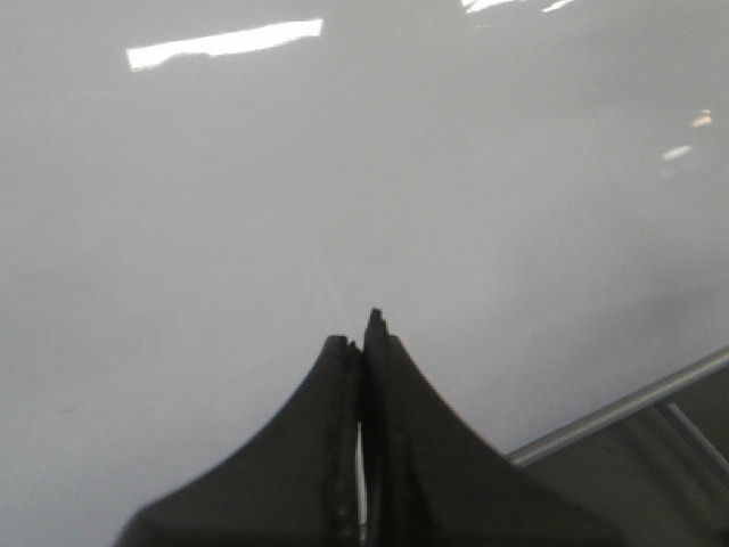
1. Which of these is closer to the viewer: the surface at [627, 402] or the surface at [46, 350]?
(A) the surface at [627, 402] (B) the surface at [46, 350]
B
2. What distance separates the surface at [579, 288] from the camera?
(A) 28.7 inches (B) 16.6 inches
B
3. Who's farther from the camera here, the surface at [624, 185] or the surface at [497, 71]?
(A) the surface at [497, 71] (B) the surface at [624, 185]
B
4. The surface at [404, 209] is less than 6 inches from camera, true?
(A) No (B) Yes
A
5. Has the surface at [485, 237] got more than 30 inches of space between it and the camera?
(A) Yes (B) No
B
